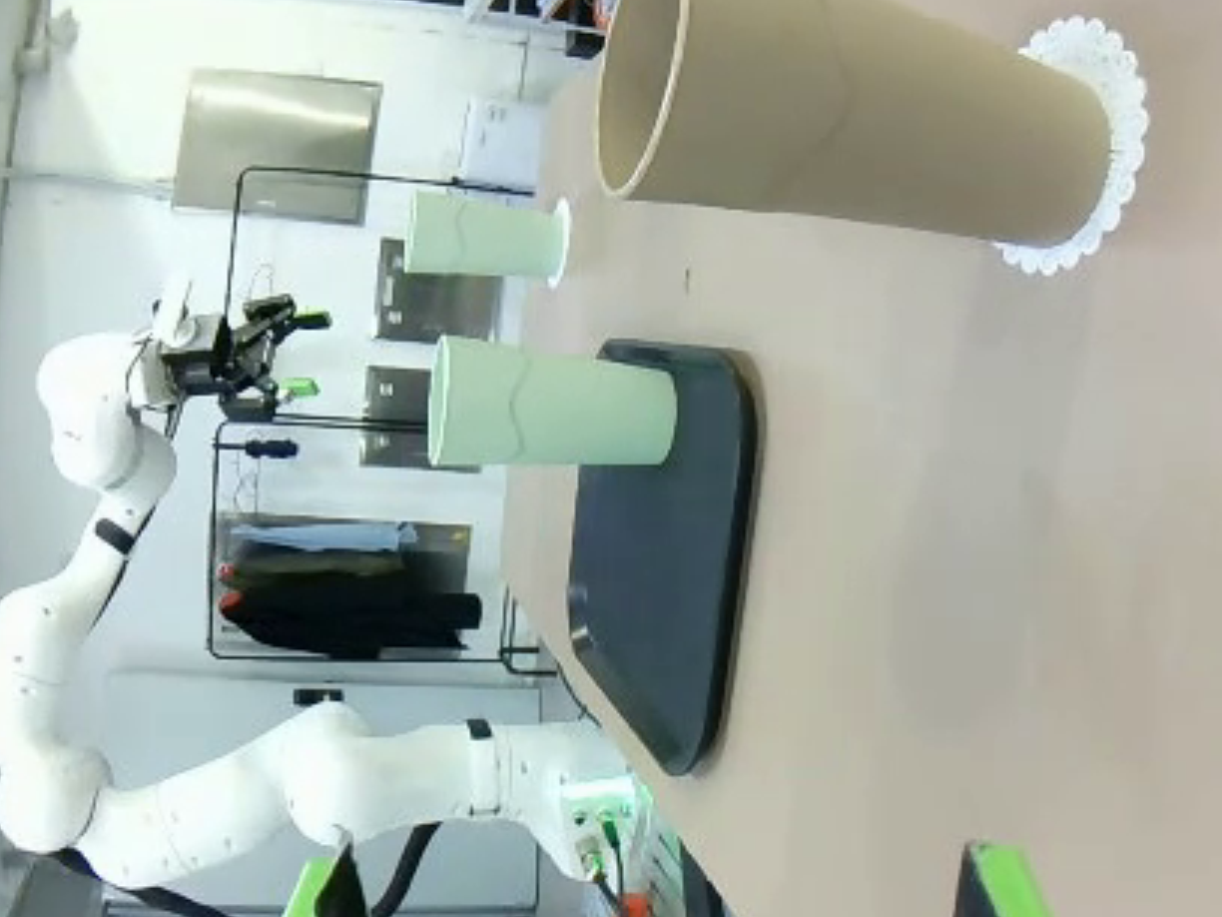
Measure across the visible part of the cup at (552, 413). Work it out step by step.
True size ≈ 7.1 cm
Edge pixels: (552, 355), (552, 462)
Size in pixels = 462 - 355 = 107 px
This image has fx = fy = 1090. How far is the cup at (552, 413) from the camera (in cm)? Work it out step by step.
Depth = focal length × true size / size in pixels = 1090 × 7.1 / 107 = 72.3 cm
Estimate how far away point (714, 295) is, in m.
0.67
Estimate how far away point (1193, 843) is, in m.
0.28
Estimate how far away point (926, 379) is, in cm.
43.9
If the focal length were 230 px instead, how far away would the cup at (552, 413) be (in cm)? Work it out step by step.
Depth = focal length × true size / size in pixels = 230 × 7.1 / 107 = 15.3 cm
